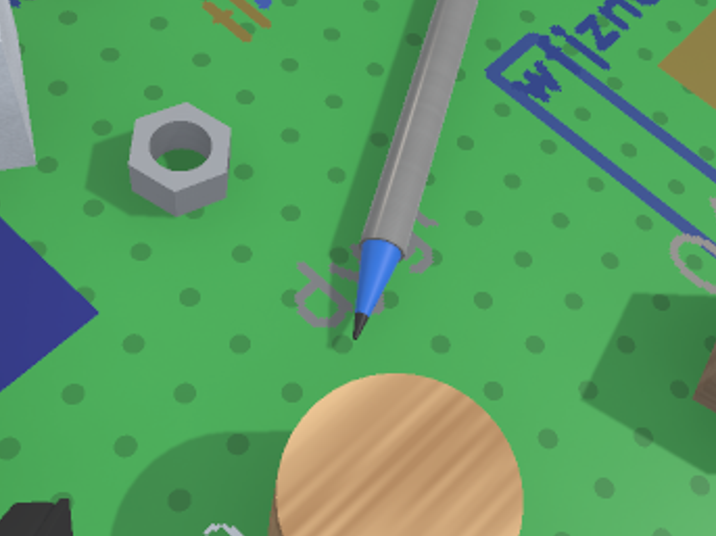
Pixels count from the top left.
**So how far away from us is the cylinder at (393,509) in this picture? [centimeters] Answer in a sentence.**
The z-distance from the camera to the cylinder at (393,509) is 15.3cm.

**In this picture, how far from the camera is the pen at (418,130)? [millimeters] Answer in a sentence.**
The z-distance from the camera to the pen at (418,130) is 211mm.

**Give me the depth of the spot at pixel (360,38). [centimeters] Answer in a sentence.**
From the viewpoint of this photo, the spot at pixel (360,38) is 23.4cm away.

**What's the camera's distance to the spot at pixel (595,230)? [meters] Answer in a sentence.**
The depth of the spot at pixel (595,230) is 0.217m.

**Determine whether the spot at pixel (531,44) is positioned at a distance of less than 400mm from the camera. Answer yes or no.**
Yes

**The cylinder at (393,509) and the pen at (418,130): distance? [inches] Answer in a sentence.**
Between the cylinder at (393,509) and the pen at (418,130), the distance is 3.5in.

